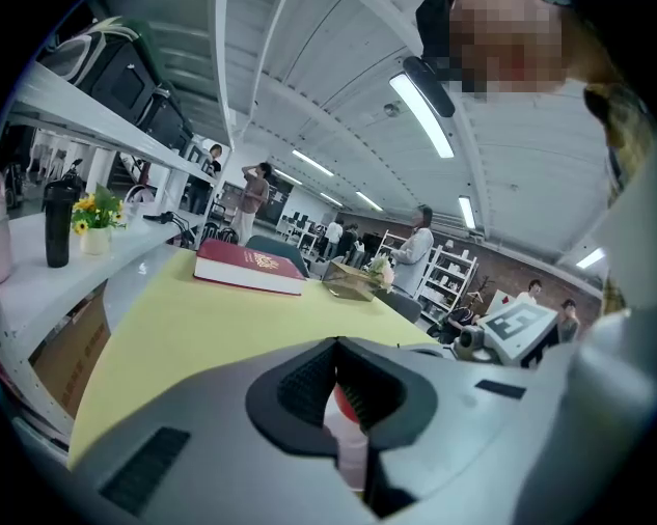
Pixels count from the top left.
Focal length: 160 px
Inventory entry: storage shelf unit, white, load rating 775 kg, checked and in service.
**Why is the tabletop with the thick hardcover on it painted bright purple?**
The tabletop isn't purple; it is a pale yellow.

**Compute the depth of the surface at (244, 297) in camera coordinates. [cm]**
30 cm

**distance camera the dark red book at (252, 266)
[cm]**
35 cm

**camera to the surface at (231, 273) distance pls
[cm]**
31 cm

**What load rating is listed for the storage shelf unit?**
775 kg

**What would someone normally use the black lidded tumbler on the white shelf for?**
It is normally used for holding and carrying a drink.

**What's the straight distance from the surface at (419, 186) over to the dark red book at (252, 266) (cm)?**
395 cm

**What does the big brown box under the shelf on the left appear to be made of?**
Cardboard

